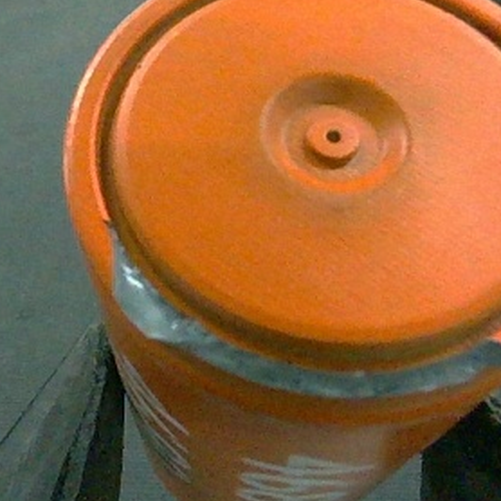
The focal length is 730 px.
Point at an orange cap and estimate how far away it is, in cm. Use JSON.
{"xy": [336, 242], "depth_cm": 6.1}
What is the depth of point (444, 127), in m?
0.064
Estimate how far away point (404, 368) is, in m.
0.060
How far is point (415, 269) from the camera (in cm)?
6.0
